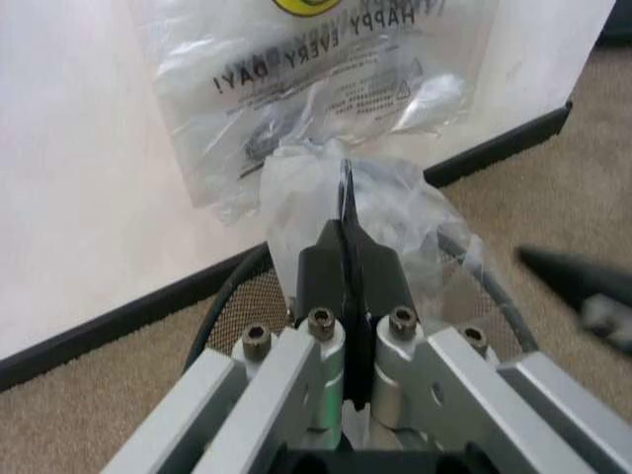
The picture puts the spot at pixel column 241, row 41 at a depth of 271 mm.
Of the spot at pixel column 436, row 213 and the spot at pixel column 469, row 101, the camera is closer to the spot at pixel column 436, row 213.
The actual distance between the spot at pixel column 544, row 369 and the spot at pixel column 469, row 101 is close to 375 mm.
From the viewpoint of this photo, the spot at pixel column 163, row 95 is 267 mm away.
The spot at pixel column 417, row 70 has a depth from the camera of 368 mm.
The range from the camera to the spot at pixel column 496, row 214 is 583 mm.
